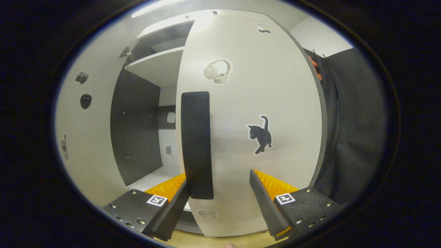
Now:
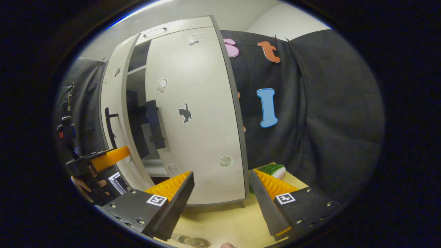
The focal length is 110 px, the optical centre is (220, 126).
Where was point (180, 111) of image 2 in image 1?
[253, 128]
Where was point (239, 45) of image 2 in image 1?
hidden
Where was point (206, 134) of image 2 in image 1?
[282, 174]
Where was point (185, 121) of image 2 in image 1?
[257, 150]
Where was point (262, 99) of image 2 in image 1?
hidden
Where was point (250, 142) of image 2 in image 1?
hidden
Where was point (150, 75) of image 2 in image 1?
[196, 50]
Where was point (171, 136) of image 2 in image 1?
[221, 174]
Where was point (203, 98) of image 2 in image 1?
[293, 112]
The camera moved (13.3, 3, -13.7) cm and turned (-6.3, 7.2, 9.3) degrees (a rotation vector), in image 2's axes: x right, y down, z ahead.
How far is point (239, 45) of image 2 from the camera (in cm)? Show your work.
In image 1: hidden, so can't triangulate
Depth ≈ 60.0 cm
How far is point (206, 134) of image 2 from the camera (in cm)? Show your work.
In image 1: (282, 174)
Lens distortion: too large to triangulate
Depth ≈ 30.1 cm
